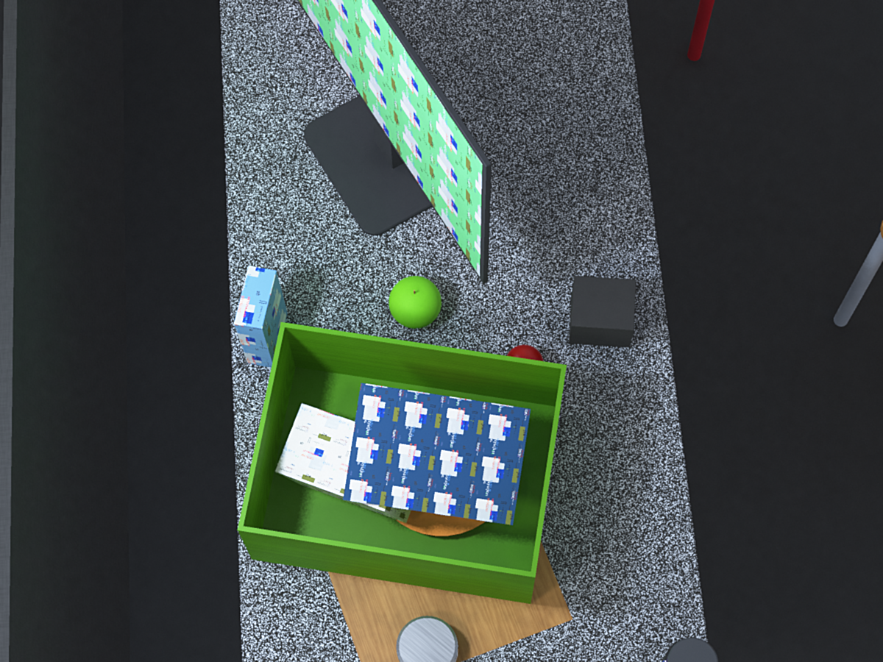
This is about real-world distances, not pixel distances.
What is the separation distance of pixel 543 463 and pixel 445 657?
1.053 ft

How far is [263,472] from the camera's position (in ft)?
8.09

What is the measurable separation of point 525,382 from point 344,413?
276mm

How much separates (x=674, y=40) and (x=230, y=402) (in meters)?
1.21

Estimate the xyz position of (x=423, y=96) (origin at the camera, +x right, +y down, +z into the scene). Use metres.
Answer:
(-0.023, -0.298, 2.263)

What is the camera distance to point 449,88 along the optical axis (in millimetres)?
2784

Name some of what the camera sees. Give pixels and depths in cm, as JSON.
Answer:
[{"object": "box", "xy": [602, 311], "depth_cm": 256.9}]

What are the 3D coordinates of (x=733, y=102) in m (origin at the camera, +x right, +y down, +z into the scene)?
(0.608, -0.475, 3.695)

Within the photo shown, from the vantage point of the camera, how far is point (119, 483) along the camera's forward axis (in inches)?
131.08

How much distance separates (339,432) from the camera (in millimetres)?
2457

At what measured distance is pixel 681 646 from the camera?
2378 millimetres

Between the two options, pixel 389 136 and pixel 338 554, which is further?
pixel 389 136

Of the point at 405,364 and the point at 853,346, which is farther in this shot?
the point at 853,346

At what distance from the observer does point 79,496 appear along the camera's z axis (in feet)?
9.65

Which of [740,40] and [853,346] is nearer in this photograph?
[853,346]

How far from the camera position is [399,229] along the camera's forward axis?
2700 mm

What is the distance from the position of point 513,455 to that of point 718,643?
1.06 m

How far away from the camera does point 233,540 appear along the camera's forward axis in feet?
11.09
